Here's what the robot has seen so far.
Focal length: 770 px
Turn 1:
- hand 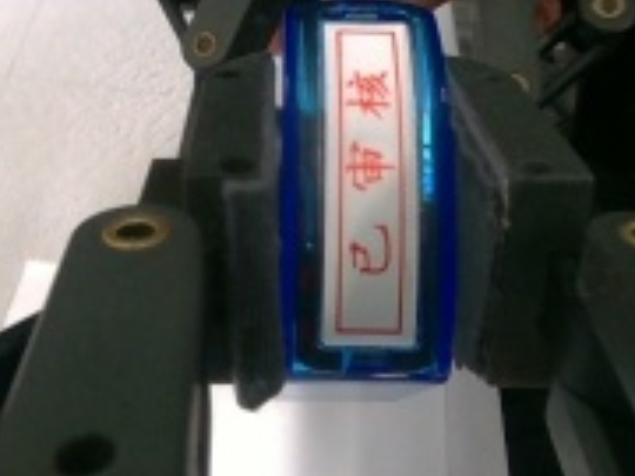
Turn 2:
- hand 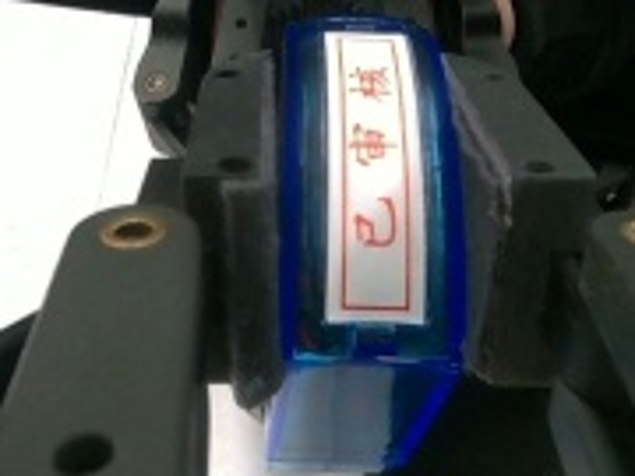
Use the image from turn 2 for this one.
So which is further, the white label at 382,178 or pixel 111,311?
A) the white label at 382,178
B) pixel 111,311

A

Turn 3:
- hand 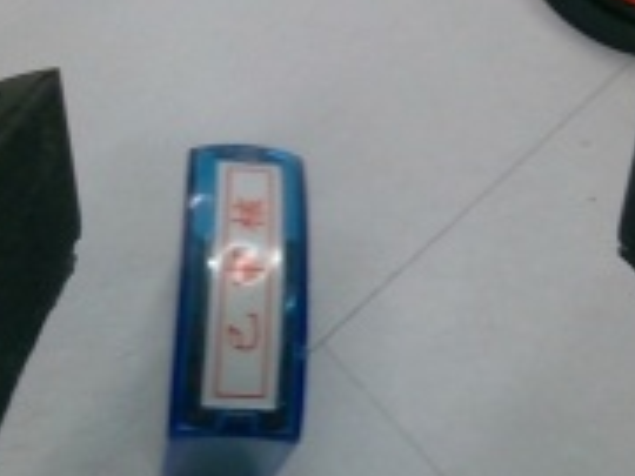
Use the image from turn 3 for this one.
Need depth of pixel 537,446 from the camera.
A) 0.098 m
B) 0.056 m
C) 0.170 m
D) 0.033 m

C

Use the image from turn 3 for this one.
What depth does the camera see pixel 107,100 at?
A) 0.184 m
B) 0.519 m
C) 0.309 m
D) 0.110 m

A

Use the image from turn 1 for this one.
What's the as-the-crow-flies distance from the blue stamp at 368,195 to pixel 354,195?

0.002 m.

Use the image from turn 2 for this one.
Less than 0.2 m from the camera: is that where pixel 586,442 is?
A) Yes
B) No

A

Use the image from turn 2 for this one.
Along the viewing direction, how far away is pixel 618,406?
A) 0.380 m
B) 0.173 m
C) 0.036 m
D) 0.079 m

D

